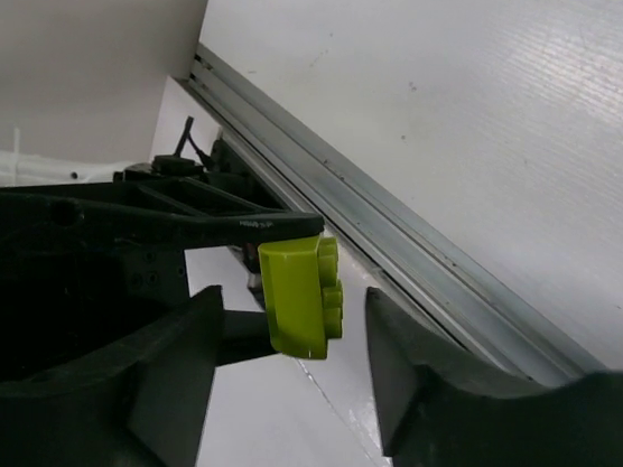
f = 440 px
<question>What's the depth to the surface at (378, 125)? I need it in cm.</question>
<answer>38.3</answer>
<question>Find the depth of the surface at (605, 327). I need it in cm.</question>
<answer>25.6</answer>
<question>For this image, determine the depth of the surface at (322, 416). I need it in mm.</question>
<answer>454</answer>
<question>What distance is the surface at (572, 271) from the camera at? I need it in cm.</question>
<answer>26.9</answer>
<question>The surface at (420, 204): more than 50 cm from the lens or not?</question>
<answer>no</answer>
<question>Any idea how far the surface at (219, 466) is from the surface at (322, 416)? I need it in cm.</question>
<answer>27.1</answer>
